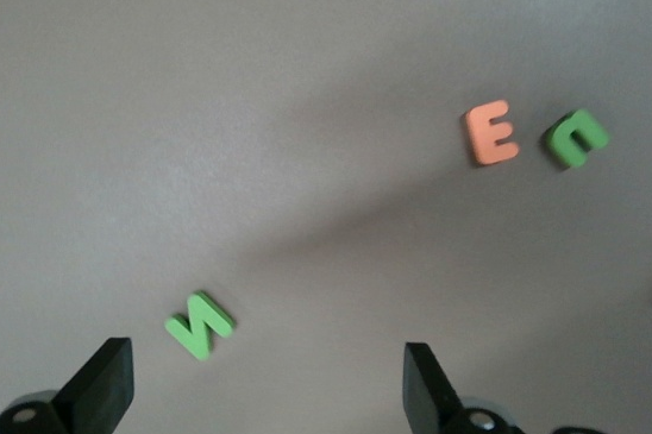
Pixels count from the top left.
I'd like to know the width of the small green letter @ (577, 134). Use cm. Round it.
3 cm

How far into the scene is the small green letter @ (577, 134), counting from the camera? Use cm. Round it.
25 cm

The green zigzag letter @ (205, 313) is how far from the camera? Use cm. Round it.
27 cm

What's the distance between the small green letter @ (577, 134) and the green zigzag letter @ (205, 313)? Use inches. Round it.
9 in

